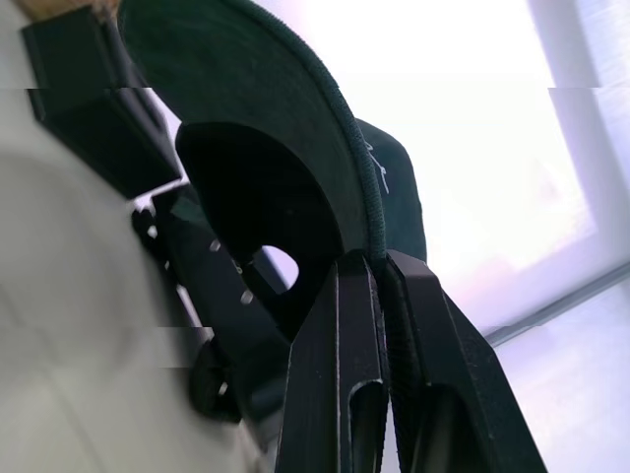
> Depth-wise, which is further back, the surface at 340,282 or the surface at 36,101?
My answer is the surface at 36,101.
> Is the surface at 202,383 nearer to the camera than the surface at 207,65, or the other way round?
The nearer one is the surface at 207,65.
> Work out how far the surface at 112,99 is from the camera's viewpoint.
37.5 cm, roughly.
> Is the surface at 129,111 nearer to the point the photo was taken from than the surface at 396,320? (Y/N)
N
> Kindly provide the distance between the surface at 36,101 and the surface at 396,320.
42.9 cm or so.
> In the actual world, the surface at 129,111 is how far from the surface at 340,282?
Roughly 39.6 cm in a straight line.
